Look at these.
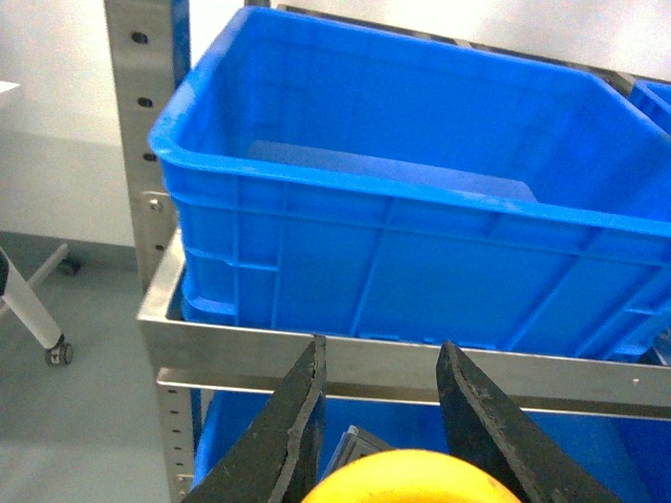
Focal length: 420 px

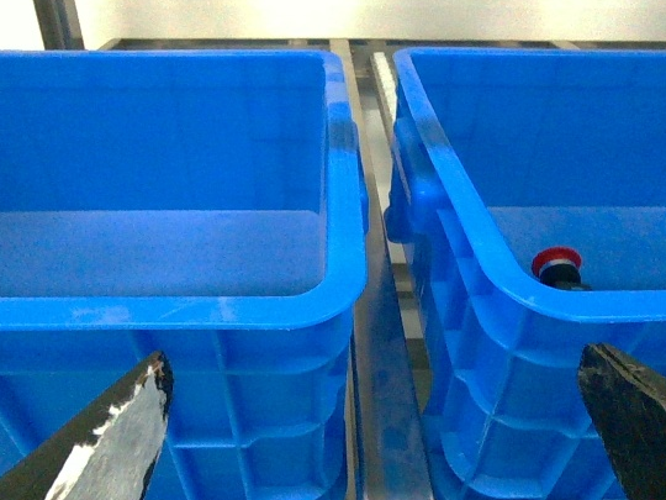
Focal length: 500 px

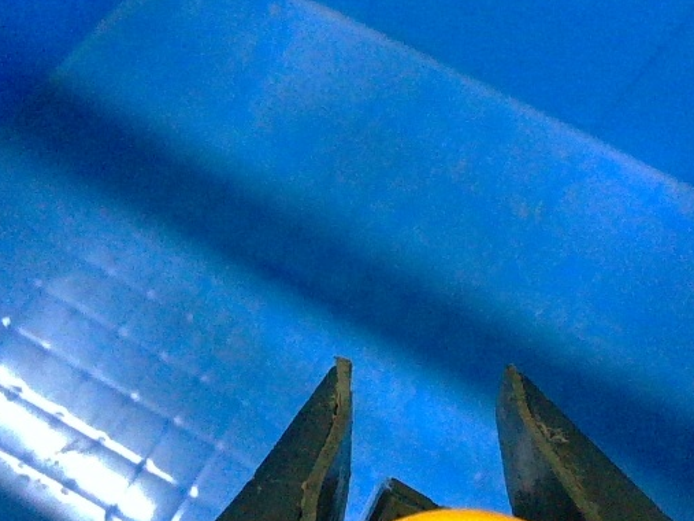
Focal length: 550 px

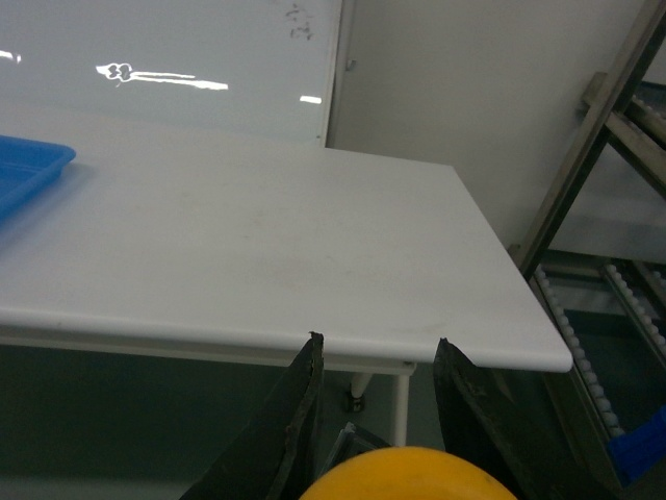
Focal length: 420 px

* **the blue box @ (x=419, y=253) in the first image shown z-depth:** 0.279m
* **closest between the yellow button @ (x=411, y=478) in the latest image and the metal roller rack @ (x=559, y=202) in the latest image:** the yellow button
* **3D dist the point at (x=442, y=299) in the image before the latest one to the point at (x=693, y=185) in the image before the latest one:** 0.154m
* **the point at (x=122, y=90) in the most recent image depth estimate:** 0.745m
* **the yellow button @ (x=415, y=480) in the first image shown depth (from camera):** 0.060m
